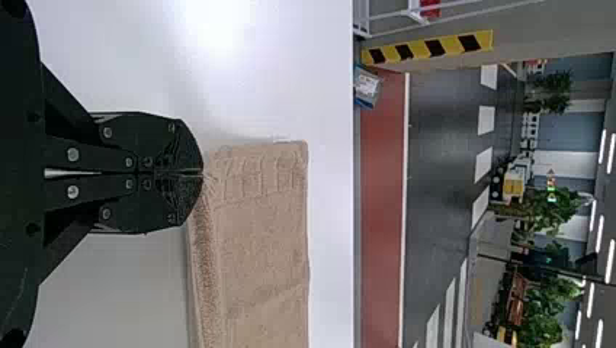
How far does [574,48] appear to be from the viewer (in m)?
1.844

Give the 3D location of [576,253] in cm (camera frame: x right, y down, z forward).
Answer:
(927.3, 279.1, 1078.2)

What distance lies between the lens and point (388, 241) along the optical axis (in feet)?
9.479

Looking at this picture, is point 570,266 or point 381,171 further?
point 570,266

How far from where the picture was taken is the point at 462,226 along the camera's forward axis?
5.481 metres

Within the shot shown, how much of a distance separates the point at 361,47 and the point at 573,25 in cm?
112.6

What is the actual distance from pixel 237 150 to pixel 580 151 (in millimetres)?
14850

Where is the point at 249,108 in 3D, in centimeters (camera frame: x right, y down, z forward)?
(-7.5, -8.2, 39.9)

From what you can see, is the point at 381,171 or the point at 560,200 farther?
the point at 560,200

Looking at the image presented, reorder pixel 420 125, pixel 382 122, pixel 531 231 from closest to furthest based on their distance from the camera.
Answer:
pixel 382 122
pixel 420 125
pixel 531 231

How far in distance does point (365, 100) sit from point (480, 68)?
4.663m

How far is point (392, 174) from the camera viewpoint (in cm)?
284.5

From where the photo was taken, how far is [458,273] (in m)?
5.473

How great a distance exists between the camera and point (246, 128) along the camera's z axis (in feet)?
1.307

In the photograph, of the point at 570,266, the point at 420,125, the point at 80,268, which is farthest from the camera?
the point at 570,266

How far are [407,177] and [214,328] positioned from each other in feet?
9.794

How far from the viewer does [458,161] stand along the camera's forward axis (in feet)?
15.896

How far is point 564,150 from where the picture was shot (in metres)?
11.569

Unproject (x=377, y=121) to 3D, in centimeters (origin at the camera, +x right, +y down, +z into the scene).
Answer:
(54.7, -41.1, 250.2)

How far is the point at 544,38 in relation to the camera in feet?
5.205

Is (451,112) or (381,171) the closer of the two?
(381,171)

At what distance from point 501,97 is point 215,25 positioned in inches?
368.82

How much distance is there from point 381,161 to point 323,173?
2171mm
